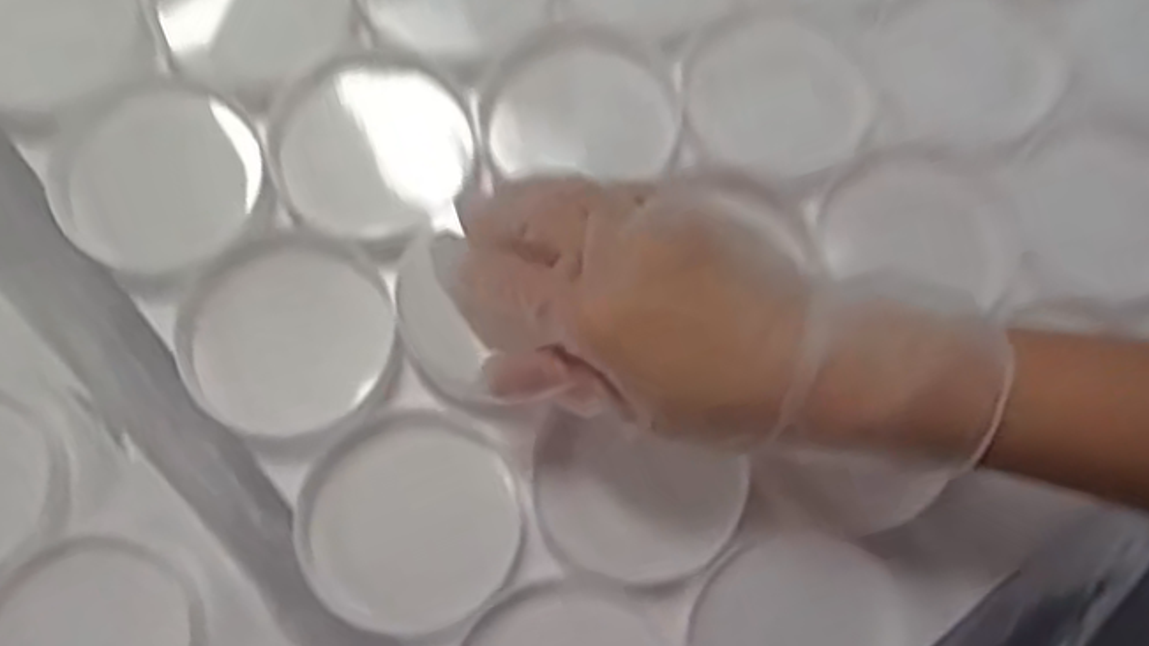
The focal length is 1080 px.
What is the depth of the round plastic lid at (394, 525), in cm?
38.7
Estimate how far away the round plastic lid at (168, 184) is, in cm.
41.2
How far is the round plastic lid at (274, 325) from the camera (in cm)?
39.8
